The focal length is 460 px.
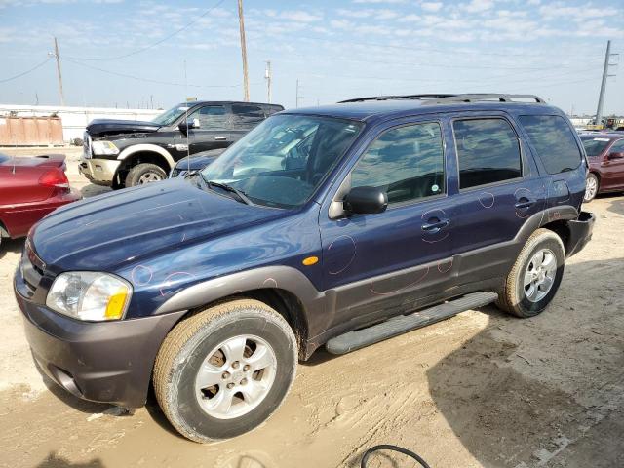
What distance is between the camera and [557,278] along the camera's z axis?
443 centimetres

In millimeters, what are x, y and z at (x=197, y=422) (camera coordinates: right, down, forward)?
(-622, 1024, 2521)

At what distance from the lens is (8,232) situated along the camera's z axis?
5375mm

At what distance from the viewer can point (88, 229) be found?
2758 millimetres

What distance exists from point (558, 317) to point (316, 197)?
2.95 meters

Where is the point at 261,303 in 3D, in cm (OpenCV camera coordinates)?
(-29, 40, 266)

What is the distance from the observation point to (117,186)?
850 centimetres

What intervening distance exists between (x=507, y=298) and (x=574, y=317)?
2.69ft

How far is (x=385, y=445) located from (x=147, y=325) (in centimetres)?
143

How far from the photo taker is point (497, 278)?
12.9 feet

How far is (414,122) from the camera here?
3322 mm

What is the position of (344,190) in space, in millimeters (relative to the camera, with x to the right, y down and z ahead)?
(203, -269, 2883)

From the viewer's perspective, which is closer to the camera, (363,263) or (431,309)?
(363,263)

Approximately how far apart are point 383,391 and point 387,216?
3.89ft

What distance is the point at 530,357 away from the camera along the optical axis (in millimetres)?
3639

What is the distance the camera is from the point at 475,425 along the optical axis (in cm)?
282

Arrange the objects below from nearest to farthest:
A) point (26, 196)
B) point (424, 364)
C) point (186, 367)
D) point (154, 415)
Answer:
1. point (186, 367)
2. point (154, 415)
3. point (424, 364)
4. point (26, 196)

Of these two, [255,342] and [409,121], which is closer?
[255,342]

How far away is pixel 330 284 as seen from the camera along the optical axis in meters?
2.85

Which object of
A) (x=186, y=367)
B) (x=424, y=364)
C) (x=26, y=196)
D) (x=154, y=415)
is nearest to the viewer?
(x=186, y=367)

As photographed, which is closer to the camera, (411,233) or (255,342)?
(255,342)

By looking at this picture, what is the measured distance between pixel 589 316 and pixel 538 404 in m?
1.80

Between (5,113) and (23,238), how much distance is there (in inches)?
1104
